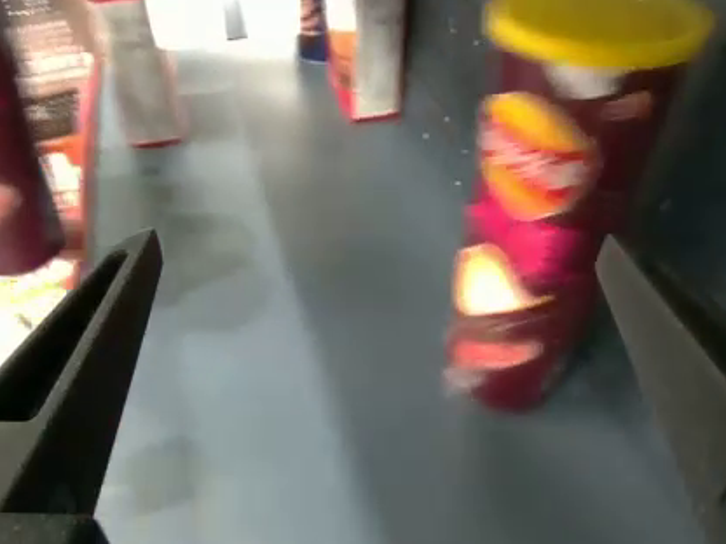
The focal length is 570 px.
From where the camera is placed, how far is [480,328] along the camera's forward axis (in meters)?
0.287

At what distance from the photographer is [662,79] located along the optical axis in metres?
0.186

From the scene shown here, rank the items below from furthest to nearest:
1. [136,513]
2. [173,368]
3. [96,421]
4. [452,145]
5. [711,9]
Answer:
[452,145], [173,368], [136,513], [711,9], [96,421]

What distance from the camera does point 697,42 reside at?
0.603 feet

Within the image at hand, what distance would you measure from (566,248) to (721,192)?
69 millimetres

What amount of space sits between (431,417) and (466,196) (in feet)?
0.679

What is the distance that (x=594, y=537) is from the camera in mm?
285

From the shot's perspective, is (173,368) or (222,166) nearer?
(173,368)

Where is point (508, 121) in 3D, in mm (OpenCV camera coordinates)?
(53, -56, 212)

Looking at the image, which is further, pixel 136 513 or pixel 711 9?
pixel 136 513

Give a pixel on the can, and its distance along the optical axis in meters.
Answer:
[554, 199], 0.219 meters

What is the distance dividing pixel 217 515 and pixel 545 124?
0.241 meters

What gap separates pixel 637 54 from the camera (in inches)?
6.97

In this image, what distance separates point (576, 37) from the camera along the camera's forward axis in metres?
0.183

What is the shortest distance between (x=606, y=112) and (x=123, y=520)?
0.948 ft

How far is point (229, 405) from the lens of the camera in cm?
33.1

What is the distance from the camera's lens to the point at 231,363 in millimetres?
350

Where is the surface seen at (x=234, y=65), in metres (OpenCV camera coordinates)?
(-0.150, -0.239, 0.649)
